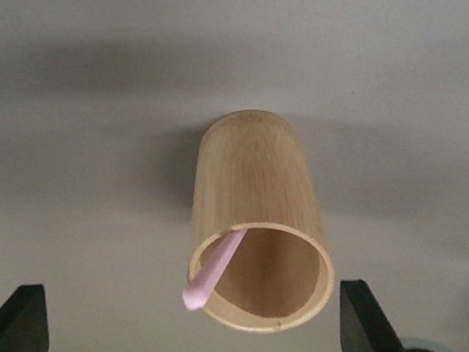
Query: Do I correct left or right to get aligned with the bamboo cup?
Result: right
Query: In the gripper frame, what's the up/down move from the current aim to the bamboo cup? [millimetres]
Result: up 2mm
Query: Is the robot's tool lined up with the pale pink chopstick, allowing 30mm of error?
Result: no
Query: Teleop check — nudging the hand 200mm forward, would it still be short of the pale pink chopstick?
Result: no
